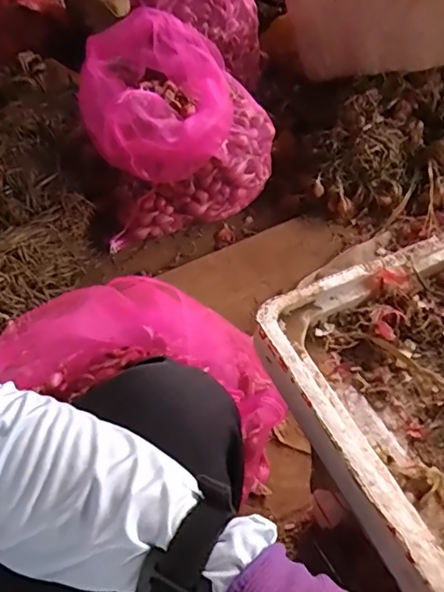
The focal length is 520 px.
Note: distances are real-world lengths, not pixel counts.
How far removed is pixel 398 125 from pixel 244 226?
41.9cm

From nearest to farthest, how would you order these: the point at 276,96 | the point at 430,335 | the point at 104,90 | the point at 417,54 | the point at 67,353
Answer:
the point at 430,335 → the point at 67,353 → the point at 104,90 → the point at 417,54 → the point at 276,96

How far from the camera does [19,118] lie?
3.697ft

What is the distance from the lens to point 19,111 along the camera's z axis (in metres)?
1.139

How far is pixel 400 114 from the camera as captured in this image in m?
1.176

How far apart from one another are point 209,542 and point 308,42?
4.291 ft

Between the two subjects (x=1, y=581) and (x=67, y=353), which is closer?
(x=1, y=581)

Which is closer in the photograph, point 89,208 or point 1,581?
point 1,581

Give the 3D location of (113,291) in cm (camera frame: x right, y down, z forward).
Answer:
(-14.2, -0.6, 67.7)

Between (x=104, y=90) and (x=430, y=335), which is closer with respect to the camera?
(x=430, y=335)

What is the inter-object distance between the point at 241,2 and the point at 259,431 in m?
0.951

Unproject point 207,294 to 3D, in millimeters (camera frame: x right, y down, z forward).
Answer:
(-28, -4, 1016)

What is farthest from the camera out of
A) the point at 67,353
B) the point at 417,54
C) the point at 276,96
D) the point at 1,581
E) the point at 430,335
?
the point at 276,96

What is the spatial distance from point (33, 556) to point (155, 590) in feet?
0.263

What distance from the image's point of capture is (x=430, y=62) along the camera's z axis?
1.206 metres

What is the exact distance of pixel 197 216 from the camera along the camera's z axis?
3.509 ft

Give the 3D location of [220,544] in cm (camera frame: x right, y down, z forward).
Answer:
(-0.1, 12.1, 25.8)

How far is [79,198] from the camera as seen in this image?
1067 mm

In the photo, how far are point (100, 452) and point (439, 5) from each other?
3.951 ft

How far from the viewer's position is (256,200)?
1.132 m

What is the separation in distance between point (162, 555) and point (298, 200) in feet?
3.064

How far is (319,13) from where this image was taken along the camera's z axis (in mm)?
1221

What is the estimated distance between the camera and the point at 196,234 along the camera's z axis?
1.103 meters
